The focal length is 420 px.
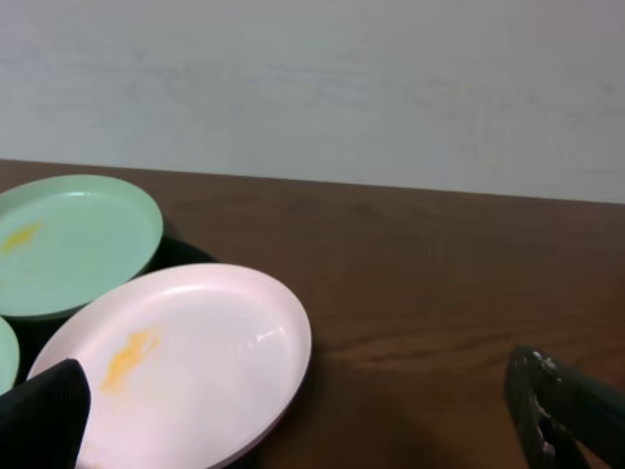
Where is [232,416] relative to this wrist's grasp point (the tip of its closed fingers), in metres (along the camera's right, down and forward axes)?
(-0.043, 0.078, 0.164)

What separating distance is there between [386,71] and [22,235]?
0.452 m

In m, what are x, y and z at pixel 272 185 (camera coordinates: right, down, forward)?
(-0.057, -0.069, 0.595)

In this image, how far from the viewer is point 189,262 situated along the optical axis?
16.05 inches

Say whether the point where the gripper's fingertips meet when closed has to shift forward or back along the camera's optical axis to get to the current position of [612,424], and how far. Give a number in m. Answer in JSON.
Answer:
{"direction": "back", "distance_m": 0.027}

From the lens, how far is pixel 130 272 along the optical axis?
0.352 meters

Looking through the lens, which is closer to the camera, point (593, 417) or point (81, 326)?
point (593, 417)

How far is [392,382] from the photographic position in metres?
0.313

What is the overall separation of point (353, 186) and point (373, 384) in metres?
0.354

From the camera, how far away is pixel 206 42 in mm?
512

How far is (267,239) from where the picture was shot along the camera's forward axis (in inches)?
18.40

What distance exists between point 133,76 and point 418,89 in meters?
0.369

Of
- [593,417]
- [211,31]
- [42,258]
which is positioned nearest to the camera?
[593,417]

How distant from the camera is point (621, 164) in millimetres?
621

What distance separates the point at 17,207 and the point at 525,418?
454mm

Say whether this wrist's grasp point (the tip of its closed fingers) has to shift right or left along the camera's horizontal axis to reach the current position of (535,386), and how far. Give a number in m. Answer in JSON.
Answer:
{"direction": "right", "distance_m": 0.051}

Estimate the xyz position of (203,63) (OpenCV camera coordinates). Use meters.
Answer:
(-0.138, -0.217, 0.525)

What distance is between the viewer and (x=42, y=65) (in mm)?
516

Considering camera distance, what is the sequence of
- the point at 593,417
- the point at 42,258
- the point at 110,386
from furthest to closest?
the point at 42,258
the point at 110,386
the point at 593,417

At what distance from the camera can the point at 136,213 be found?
0.409 m

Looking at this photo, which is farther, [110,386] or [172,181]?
[172,181]

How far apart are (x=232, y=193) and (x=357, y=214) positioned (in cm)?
16.6

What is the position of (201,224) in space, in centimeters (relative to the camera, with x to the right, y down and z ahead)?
(-12.9, -1.1, 48.1)

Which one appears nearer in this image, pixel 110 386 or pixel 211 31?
pixel 110 386

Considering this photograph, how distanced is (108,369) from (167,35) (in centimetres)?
40.8

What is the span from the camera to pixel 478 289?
42.7 centimetres

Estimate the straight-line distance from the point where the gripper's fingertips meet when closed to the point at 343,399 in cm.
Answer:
21.8
